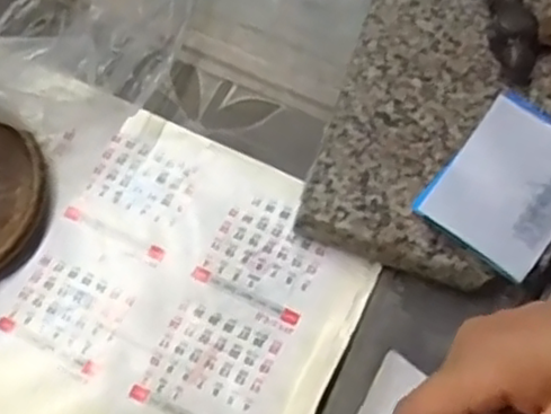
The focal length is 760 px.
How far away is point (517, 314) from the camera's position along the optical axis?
0.305 metres

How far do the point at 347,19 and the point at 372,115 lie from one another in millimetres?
81

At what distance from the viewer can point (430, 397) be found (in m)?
0.296

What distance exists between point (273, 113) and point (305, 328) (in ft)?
0.426

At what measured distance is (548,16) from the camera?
0.450 metres

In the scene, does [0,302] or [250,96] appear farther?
[250,96]

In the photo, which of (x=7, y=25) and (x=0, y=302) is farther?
(x=7, y=25)

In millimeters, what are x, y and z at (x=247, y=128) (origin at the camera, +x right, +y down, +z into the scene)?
(-17, -46, 451)

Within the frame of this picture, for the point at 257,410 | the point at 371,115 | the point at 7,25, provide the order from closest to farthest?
1. the point at 257,410
2. the point at 371,115
3. the point at 7,25

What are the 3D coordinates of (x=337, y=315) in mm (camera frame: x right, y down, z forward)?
(33, 57, 407)

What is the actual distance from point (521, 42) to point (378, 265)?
14.3 cm

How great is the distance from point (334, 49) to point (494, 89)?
0.099 meters

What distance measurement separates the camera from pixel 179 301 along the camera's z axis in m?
0.410

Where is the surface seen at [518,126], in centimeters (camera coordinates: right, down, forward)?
(13.2, -4.3, 42.4)

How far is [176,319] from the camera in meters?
0.406

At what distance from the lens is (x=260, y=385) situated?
15.56 inches

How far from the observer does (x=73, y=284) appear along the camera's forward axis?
1.355 ft

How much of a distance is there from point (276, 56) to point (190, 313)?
0.168 m

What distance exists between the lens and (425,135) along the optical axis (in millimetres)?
423

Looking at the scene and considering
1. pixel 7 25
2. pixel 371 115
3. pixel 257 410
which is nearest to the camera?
pixel 257 410

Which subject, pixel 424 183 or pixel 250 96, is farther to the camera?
pixel 250 96

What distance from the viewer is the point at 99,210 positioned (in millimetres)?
428

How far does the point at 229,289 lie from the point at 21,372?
11.8 centimetres
